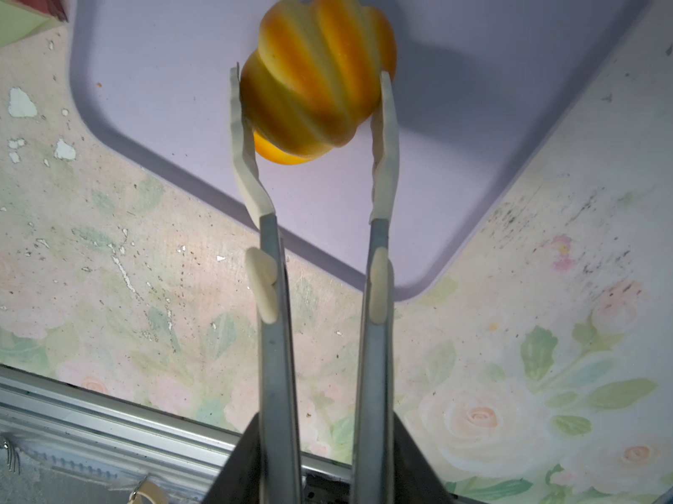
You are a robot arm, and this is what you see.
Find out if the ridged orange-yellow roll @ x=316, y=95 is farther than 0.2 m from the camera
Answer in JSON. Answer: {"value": false}
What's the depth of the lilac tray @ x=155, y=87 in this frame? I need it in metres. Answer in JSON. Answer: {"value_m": 0.180}
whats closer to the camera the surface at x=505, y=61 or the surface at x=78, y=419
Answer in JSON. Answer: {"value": "surface at x=505, y=61"}
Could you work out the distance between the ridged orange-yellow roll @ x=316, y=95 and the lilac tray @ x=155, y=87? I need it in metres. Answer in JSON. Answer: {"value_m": 0.128}
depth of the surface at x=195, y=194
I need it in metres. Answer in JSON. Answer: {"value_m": 0.194}
